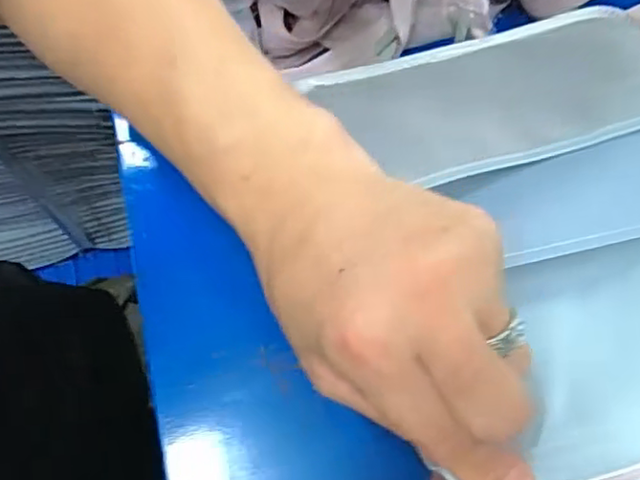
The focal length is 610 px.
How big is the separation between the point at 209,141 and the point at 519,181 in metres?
0.143

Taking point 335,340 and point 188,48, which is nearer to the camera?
point 335,340

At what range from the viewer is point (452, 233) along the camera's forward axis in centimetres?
19.5

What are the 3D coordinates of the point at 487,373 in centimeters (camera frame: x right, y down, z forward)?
(5.2, 4.3, 18.5)

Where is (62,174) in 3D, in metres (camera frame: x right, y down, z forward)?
(-0.303, -0.069, 0.750)

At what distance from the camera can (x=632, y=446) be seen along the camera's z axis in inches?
8.57

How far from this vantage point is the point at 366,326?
18.3 centimetres

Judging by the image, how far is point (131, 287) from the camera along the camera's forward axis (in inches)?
22.16

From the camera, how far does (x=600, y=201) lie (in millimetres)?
278

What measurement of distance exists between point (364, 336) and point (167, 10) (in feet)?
0.569

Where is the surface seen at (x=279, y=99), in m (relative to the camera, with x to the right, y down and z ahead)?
(-0.016, -0.052, 0.257)

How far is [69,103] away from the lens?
0.636m

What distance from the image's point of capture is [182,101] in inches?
10.24

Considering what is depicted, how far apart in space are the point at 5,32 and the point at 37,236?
37.0 cm

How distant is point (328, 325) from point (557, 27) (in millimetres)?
310

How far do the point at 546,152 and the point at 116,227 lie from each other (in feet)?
2.275

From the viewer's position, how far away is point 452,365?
18.3cm

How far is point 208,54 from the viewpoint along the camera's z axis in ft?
0.875

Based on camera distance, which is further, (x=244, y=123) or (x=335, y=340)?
(x=244, y=123)

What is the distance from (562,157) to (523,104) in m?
0.060
